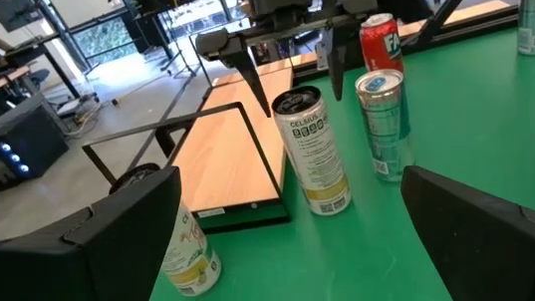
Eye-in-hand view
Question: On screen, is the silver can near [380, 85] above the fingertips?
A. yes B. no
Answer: A

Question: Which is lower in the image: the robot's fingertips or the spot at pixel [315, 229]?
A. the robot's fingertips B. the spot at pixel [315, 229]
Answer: B

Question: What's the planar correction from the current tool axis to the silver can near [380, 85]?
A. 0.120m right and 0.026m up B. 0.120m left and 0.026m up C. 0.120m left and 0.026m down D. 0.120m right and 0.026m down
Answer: D

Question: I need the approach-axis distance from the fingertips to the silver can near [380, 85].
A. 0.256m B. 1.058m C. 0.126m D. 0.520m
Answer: A

